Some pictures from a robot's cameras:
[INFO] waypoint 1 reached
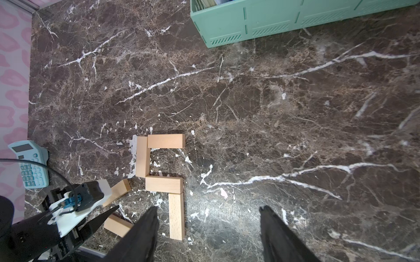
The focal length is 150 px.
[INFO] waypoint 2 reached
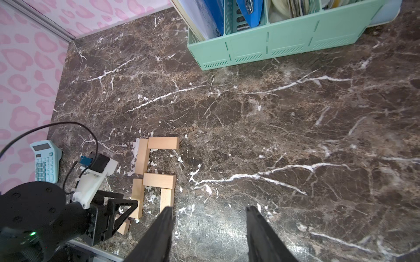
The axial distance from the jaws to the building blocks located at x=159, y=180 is 8.5 inches.
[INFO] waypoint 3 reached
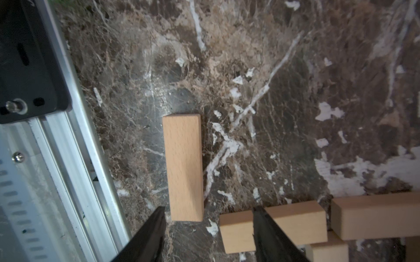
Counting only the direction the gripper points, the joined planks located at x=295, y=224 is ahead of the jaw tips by 0.7 inches.
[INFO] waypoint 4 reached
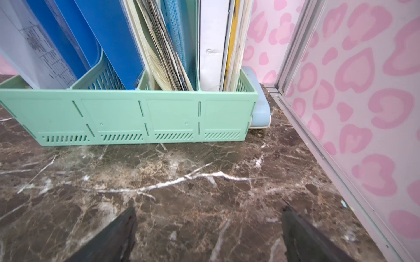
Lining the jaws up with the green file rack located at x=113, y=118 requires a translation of 5.4 inches left and 0.4 inches up.
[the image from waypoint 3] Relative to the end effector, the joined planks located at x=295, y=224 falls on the right.
